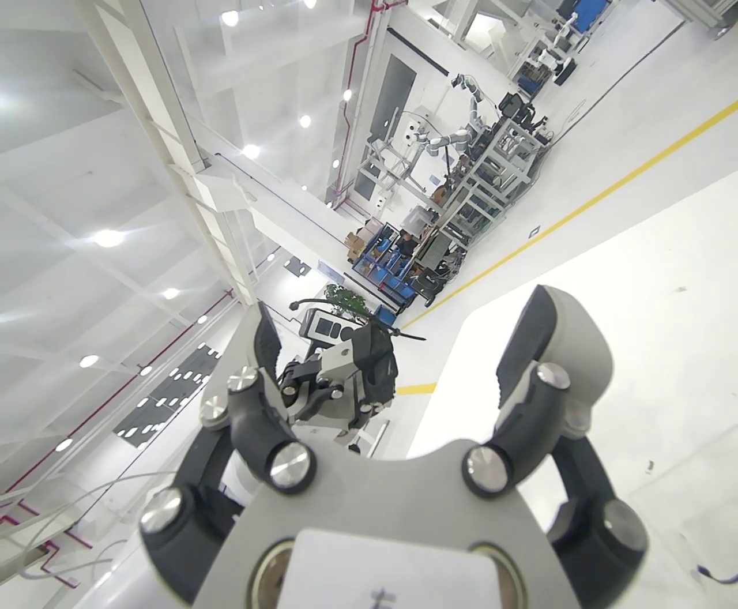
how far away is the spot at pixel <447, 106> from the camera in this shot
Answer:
The depth is 494.9 centimeters.
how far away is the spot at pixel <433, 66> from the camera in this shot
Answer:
The depth is 470.5 centimeters.
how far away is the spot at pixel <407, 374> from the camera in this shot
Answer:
The depth is 313.1 centimeters.
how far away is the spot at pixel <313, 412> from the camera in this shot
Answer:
The depth is 18.0 centimeters.
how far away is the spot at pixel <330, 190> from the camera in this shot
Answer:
The depth is 615.1 centimeters.
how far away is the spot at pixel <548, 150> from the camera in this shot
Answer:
The depth is 384.6 centimeters.
